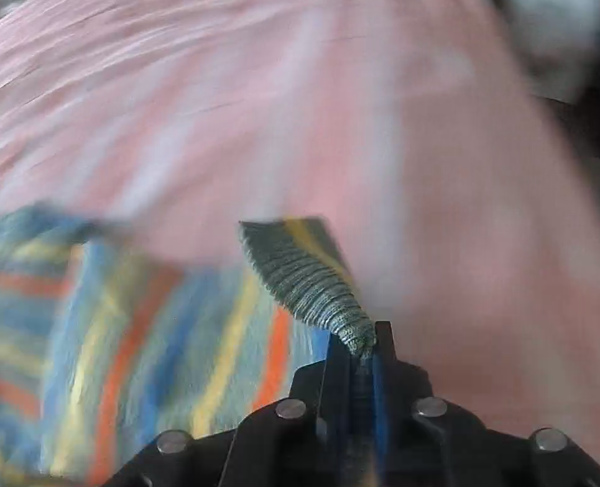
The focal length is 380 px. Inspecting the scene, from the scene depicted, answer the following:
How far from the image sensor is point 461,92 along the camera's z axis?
13.62 inches

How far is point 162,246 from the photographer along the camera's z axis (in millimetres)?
240

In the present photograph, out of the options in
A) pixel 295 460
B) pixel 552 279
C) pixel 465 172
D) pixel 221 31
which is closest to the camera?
pixel 295 460

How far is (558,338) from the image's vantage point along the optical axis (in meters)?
0.190

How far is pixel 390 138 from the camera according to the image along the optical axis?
0.283m

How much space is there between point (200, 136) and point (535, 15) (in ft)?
3.737

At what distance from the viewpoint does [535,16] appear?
2.819ft

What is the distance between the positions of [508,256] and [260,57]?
1.057 ft

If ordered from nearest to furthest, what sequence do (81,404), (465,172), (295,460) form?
(295,460), (81,404), (465,172)

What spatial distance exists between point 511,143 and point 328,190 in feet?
0.615

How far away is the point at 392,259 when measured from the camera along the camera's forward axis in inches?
8.73

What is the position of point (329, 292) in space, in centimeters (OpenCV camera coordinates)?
(1.0, 1.6, 12.7)

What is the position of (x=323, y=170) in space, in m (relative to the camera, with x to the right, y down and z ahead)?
(0.016, -0.050, 0.261)

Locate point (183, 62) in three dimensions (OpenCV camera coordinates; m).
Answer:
(-0.144, -0.209, 0.402)

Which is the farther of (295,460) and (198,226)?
(198,226)

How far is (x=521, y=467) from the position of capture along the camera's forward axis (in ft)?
0.190

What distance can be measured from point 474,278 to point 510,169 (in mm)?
125

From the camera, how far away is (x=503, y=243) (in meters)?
0.231

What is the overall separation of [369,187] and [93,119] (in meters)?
0.293

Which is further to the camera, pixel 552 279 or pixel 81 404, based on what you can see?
pixel 552 279

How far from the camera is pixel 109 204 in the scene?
269 millimetres

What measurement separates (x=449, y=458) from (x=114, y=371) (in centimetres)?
16.0

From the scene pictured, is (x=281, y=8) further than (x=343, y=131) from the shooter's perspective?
Yes
